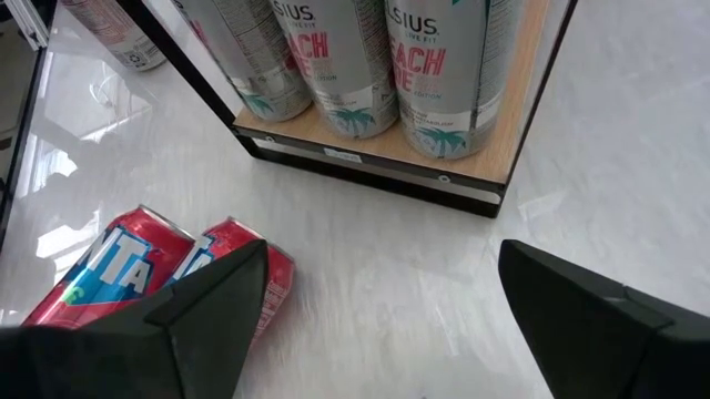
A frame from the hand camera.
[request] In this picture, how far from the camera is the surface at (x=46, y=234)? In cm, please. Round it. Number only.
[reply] 32
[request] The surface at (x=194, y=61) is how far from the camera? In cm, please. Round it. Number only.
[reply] 39
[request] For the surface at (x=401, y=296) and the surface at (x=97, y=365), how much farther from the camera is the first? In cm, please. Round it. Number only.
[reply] 19
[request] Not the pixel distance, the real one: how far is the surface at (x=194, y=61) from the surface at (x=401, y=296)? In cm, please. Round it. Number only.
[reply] 33
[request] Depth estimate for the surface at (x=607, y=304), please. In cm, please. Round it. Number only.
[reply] 7
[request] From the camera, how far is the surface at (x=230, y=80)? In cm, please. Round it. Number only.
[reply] 22
